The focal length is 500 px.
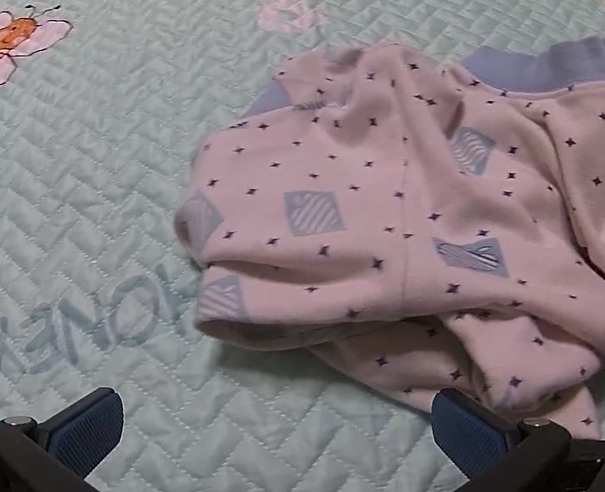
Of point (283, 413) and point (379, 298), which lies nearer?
point (379, 298)

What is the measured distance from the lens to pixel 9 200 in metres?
0.27

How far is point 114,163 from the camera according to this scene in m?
0.28

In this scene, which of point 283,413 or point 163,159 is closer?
point 283,413

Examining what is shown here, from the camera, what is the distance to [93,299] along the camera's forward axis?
0.779 feet

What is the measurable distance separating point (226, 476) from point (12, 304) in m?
0.15

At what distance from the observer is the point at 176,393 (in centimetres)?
21.1

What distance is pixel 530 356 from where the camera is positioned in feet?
0.55

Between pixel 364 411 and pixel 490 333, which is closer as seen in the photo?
pixel 490 333

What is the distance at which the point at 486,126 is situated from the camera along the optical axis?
0.21 m

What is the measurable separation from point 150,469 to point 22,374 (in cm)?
8.6

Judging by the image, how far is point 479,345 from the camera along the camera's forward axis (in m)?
0.17

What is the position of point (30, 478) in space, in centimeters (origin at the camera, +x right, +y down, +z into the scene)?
(-4.6, 3.9, 6.9)

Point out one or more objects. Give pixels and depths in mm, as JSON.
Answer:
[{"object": "small white garment", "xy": [471, 214], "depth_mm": 193}, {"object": "mint quilted bedspread", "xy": [72, 147], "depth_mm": 293}]

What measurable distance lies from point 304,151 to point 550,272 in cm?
11.7

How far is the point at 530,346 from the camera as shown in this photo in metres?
0.17

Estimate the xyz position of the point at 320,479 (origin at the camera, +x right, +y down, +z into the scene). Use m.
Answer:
(0.008, 0.096, 0.190)

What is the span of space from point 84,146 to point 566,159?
0.898 ft
